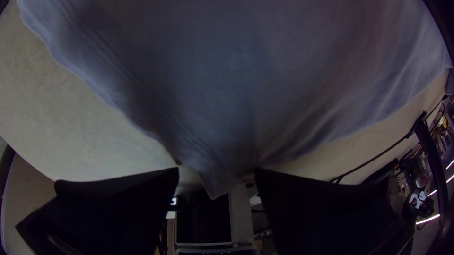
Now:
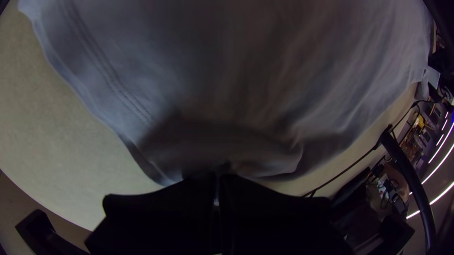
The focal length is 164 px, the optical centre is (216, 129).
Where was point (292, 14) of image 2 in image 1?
out of view
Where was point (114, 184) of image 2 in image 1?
[102, 149]
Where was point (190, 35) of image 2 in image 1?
out of view
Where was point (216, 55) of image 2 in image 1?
out of view
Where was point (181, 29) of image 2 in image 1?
out of view
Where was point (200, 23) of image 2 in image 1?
out of view
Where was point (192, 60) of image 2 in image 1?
out of view
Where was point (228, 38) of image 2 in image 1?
out of view
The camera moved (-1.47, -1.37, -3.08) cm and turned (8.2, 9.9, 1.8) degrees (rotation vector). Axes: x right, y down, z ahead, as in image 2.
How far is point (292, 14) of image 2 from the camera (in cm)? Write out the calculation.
Same point in image 1: out of view, so can't triangulate
Depth by eye: about 5.3 cm
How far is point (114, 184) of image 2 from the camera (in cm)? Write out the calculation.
Same point in image 1: (102, 149)
Lens distortion: too large to triangulate
Depth by eye: about 11.1 cm
